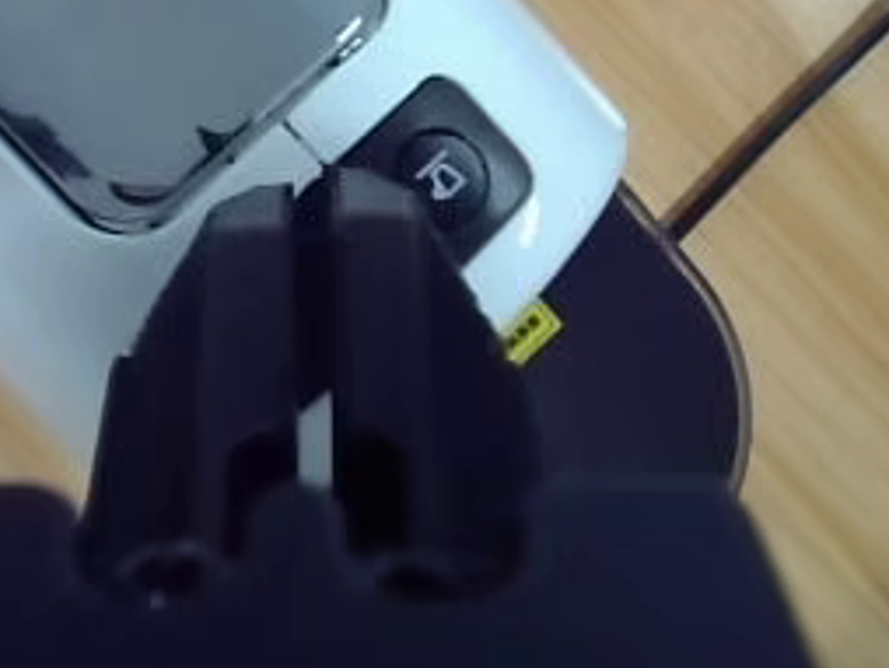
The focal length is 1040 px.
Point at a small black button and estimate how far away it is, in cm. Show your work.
Position in the image: (439, 159)
Edges: (418, 136), (481, 216)
Size in the image = √((481 - 418)² + (216 - 136)²) = 102 px
Physical size ≈ 1.3 cm
Distance = focal length × physical size / size in the image = 1040 × 1.3 / 102 = 13.3 cm
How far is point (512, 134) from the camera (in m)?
0.136
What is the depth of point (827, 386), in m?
0.376
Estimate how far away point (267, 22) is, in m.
0.130
